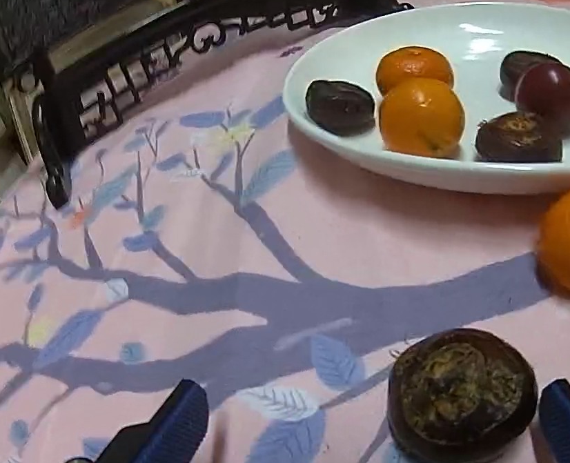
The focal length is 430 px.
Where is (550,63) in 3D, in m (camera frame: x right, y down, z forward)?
(0.128, -0.089, 0.171)

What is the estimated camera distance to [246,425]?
13.6cm

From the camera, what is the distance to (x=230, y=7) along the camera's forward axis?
38.2 cm

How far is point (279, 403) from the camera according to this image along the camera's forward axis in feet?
0.453

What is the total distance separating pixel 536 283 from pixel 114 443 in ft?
0.481

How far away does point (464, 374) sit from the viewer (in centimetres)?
10.0

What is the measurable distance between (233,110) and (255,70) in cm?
9.2

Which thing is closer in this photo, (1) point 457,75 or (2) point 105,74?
(1) point 457,75

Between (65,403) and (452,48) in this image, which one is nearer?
(65,403)

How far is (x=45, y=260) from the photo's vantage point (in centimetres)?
28.0

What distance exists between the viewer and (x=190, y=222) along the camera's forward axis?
236 mm

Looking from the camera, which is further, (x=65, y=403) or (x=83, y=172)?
(x=83, y=172)

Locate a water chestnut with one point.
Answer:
(461, 398)

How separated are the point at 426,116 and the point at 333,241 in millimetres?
69

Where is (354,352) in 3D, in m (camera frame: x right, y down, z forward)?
(0.024, 0.042, 0.143)

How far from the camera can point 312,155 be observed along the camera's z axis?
0.777 ft

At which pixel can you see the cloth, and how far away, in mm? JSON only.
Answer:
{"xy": [302, 239], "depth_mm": 193}

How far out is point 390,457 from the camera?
0.366 ft

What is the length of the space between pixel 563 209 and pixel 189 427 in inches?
5.45
